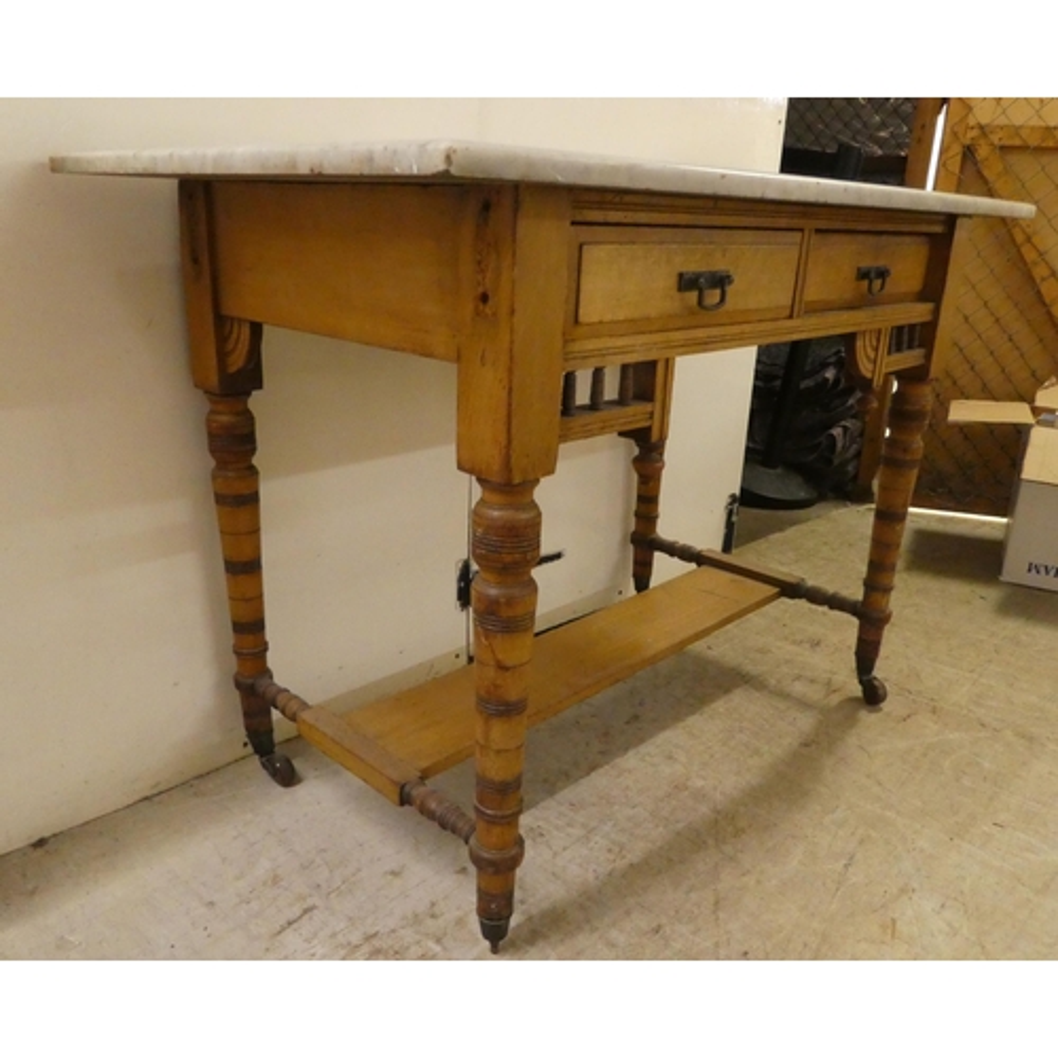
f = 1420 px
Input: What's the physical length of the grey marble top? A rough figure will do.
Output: Approx. 3 ft.
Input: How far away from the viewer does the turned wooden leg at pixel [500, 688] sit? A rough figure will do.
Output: Approx. 5 ft.
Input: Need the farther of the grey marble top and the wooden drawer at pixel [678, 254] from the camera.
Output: The wooden drawer.
